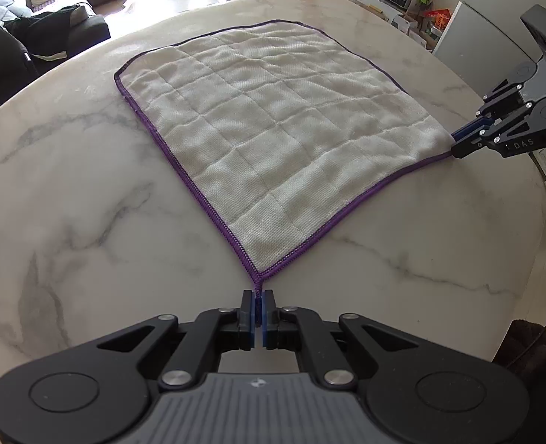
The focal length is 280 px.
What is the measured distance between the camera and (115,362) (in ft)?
0.186

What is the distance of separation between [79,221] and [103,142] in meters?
0.075

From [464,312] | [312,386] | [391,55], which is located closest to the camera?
[312,386]

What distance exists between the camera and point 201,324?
0.086 m

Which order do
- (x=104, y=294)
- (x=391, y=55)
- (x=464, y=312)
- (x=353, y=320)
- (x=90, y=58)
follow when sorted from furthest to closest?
(x=391, y=55), (x=90, y=58), (x=464, y=312), (x=104, y=294), (x=353, y=320)

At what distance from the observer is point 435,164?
23.6cm

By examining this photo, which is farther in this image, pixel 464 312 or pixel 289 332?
pixel 464 312

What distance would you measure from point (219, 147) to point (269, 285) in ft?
0.365

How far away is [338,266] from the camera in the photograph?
0.180 m

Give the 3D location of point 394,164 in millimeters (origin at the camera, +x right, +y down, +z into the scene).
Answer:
(106, -50, 221)

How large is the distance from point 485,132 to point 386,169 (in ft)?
0.382

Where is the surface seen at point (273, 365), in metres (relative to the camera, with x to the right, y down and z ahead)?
(0.001, 0.084, 0.148)

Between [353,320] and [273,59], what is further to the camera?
[273,59]

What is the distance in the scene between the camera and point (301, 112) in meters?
0.235

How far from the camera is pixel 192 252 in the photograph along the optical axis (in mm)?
170

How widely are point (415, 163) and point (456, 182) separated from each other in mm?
54

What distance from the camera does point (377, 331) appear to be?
8.3 cm

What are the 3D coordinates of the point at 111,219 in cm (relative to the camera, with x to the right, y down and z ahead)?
(-11.3, -0.3, 17.1)

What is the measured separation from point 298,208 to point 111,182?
0.141 metres

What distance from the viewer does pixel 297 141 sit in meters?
0.218

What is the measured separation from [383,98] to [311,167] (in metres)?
0.142

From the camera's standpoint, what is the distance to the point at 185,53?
0.259 metres

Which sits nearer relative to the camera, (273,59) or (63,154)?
(63,154)
